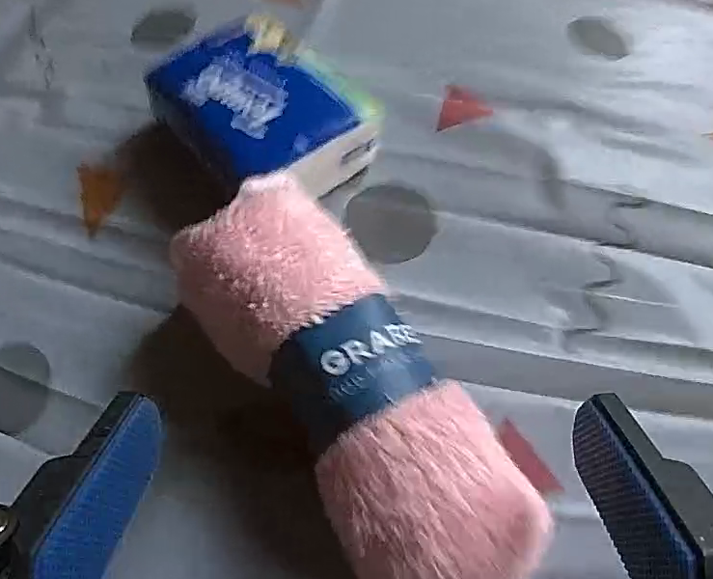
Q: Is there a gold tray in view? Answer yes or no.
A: No
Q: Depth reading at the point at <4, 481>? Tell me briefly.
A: About 0.152 m from the camera.
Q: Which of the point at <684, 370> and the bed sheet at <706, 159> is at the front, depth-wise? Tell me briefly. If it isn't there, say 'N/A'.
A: The point at <684, 370> is closest.
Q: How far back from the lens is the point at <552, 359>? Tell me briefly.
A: I'd estimate 0.172 m.
